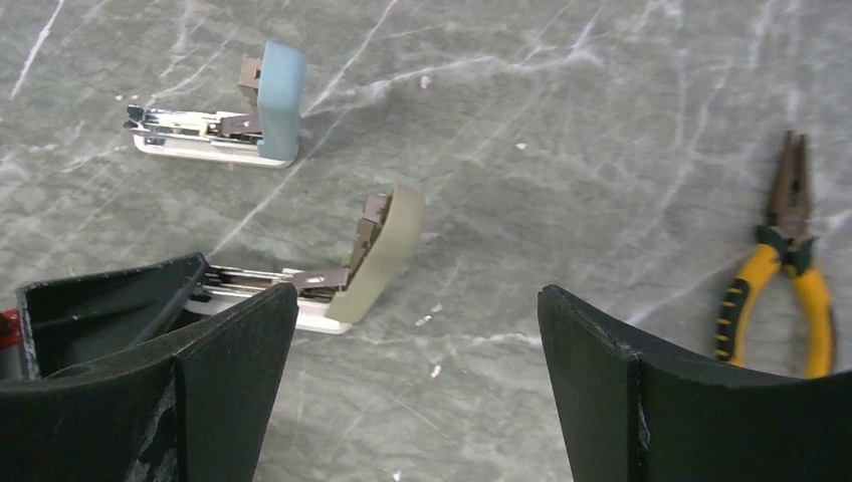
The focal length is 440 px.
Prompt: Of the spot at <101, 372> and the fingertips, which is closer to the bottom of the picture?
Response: The spot at <101, 372>

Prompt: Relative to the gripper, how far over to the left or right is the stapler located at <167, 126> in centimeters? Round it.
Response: Left: 16 cm

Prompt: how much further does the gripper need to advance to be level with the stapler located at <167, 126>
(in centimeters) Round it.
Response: About 14 cm

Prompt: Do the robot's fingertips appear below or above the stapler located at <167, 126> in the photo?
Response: Below

